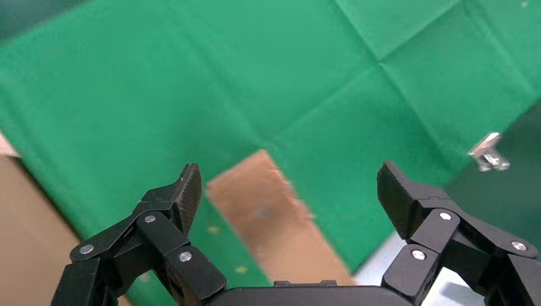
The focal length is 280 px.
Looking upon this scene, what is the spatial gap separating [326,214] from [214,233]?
0.184 meters

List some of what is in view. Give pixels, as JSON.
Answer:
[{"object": "cardboard box", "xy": [274, 216]}]

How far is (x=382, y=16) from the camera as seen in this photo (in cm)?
48.8

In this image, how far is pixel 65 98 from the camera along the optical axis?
0.357 metres

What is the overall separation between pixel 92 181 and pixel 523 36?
2.715 feet

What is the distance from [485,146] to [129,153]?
63.0 cm

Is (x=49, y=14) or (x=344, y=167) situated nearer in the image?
(x=49, y=14)

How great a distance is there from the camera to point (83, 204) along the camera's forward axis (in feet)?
1.206

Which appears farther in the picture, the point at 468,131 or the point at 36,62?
the point at 468,131

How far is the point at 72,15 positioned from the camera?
35.7cm

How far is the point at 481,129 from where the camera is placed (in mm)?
544

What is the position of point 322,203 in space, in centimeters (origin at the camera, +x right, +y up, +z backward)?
(8.5, -7.9, -46.2)

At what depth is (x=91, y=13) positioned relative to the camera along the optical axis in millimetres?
362

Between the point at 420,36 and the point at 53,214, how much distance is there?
648mm

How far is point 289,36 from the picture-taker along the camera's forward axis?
17.47 inches

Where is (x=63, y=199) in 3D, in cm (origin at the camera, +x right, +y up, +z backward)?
(-27.2, -5.6, -36.1)

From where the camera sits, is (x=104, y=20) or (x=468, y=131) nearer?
(x=104, y=20)

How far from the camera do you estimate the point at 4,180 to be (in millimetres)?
320
